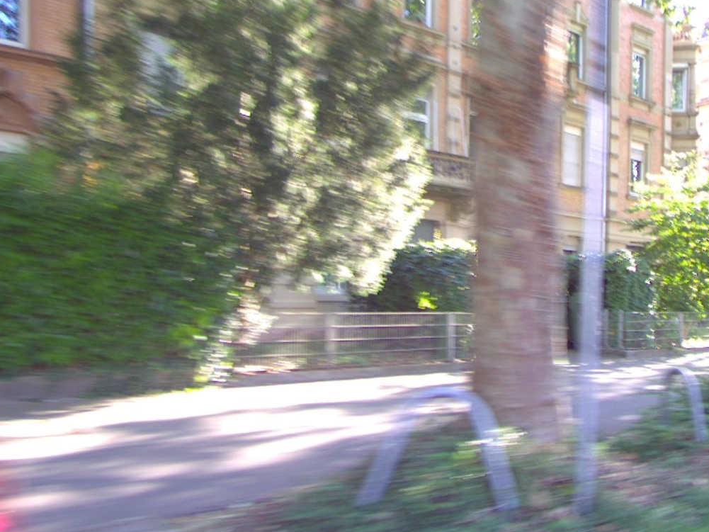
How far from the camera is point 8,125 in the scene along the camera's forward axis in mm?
14432

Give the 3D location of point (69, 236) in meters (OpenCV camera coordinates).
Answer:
(-3.25, -0.31, 8.46)

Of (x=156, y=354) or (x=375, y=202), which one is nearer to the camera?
(x=156, y=354)

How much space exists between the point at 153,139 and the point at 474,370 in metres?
6.33

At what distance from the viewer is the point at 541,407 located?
8.39m

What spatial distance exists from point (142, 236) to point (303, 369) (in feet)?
10.1

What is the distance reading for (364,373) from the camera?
11.1 meters

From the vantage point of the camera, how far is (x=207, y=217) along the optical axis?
9.73 m

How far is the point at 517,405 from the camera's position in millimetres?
8522

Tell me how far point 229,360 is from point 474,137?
783 centimetres

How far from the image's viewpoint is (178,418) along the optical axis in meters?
7.57

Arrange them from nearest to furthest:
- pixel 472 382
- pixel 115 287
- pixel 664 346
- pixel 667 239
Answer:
1. pixel 472 382
2. pixel 115 287
3. pixel 664 346
4. pixel 667 239

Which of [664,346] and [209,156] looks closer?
[209,156]

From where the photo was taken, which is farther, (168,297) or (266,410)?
(168,297)

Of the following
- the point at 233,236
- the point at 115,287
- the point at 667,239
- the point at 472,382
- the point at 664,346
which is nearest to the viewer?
the point at 472,382

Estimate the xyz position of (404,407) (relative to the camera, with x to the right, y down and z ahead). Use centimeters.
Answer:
(60, 163, 832)

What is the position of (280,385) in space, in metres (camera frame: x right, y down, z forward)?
(-1.01, 1.60, 9.80)

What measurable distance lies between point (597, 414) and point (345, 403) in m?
3.02

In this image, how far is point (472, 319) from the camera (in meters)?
4.73

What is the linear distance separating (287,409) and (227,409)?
67cm

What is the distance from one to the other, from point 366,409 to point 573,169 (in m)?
18.0

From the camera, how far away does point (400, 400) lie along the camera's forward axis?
8.76 metres

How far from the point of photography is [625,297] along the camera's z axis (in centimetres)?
1596
